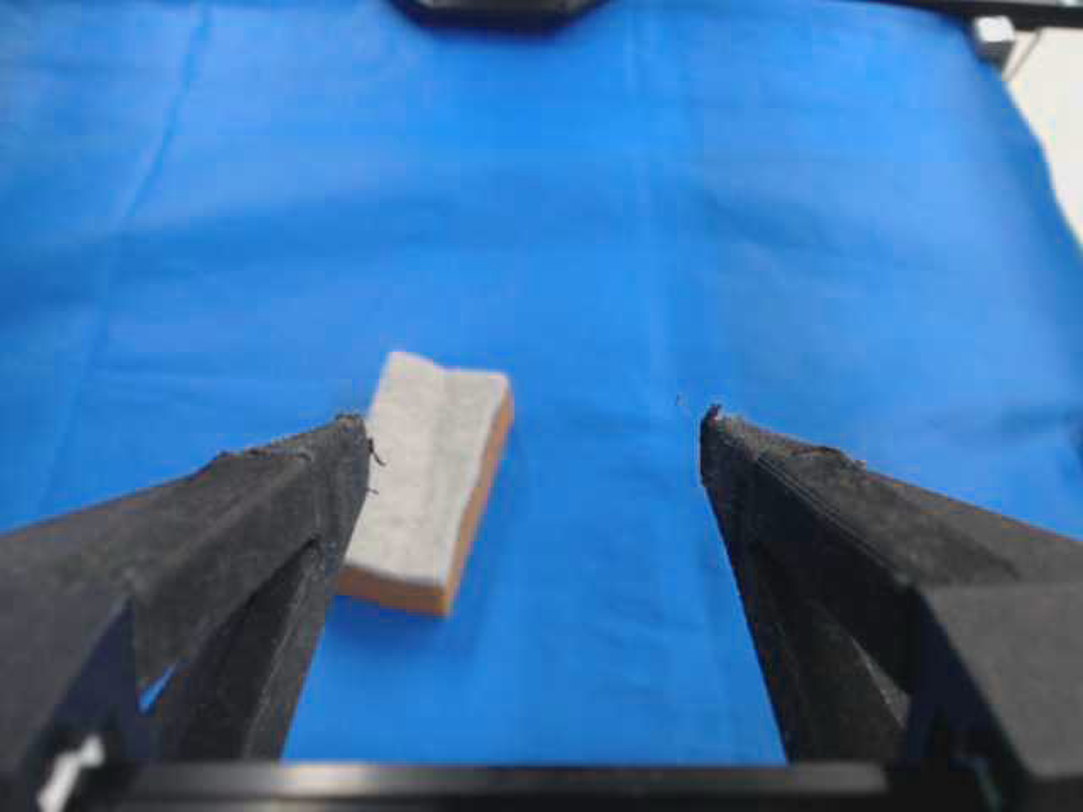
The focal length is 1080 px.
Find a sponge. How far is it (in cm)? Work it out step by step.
Pixel: (423, 479)
Endpoints: (385, 605), (452, 369)
Span in pixels = √((452 − 385)² + (605 − 369)²) = 245 px
Physical span ≈ 10.3 cm
Depth = focal length × physical span / span in pixels = 1080 × 10.3 / 245 = 45.4 cm
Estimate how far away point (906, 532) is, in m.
0.105
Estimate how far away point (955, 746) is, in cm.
8.6
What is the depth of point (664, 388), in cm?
49.9
